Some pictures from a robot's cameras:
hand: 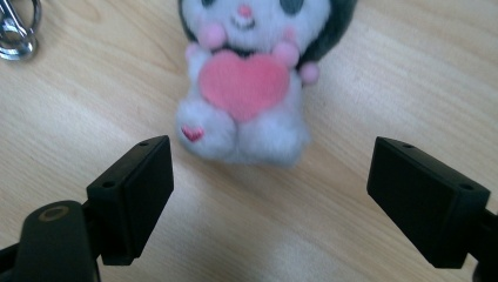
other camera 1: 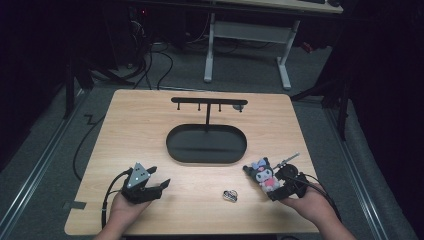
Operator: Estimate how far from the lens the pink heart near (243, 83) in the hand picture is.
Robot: 85 mm
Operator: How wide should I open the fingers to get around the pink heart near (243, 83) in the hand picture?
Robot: 21 mm
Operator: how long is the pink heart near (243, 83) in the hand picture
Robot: 30 mm
